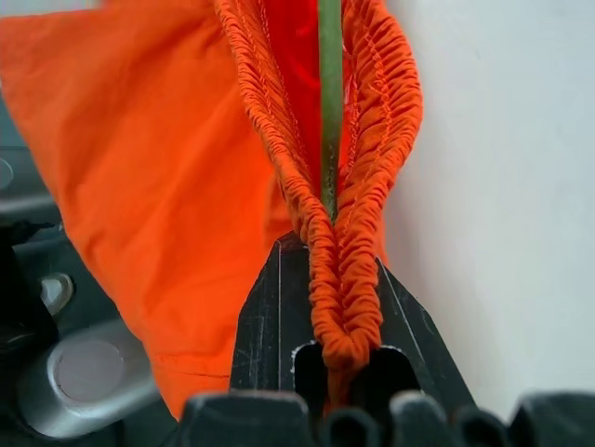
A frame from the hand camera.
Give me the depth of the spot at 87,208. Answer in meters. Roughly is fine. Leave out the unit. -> 0.19
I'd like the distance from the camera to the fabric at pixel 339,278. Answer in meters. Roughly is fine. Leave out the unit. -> 0.07
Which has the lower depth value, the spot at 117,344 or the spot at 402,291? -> spot at 402,291
